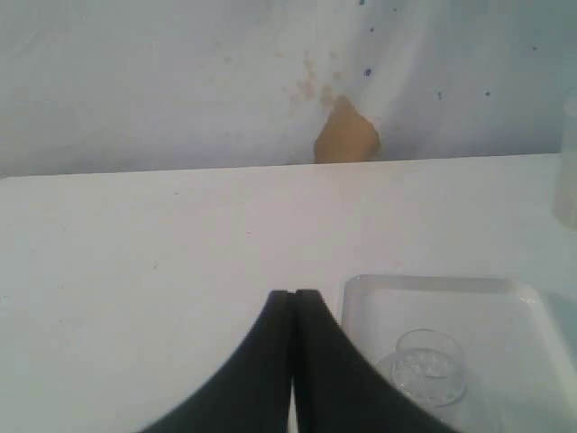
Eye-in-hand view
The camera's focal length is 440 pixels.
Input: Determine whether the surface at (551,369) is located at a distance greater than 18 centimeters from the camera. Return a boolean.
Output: true
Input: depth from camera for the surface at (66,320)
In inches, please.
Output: around 16.6 inches
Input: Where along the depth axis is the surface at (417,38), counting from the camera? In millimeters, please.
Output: around 601 millimeters
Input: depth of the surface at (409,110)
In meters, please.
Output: around 0.657 meters
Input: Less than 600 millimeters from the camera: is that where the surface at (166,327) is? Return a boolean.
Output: true
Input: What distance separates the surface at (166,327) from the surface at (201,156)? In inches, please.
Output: around 14.6 inches
